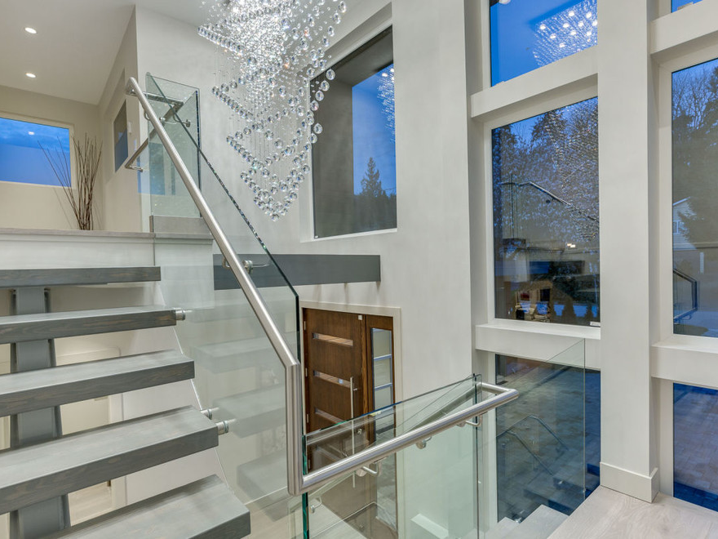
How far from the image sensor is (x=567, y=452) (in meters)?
2.39

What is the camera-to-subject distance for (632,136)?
2.31 metres

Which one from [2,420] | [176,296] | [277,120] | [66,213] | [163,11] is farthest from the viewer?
[66,213]

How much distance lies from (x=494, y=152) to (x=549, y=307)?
1240 mm

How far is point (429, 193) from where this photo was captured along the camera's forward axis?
346cm

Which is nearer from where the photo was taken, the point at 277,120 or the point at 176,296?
the point at 176,296

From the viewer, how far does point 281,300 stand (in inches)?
59.0

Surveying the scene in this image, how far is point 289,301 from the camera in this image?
4.91ft

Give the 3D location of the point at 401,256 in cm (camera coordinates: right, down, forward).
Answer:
(38, -12, 371)

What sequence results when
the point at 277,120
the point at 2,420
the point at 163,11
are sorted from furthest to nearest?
1. the point at 163,11
2. the point at 2,420
3. the point at 277,120

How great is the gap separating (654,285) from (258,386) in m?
2.21

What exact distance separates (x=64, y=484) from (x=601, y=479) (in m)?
2.73

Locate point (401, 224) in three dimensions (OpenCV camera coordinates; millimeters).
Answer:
(385, -405, 3711)

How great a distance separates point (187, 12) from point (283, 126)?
191cm

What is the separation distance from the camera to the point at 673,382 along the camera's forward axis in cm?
232

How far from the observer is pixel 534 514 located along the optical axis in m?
2.22

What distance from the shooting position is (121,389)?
5.30 feet

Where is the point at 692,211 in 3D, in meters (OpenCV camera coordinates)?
(1.84, -0.32, 2.32)

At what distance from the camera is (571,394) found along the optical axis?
244cm

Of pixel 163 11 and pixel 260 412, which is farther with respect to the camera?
pixel 163 11

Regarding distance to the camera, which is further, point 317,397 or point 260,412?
point 317,397

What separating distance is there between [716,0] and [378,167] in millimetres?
2619

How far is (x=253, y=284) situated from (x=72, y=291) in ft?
5.54
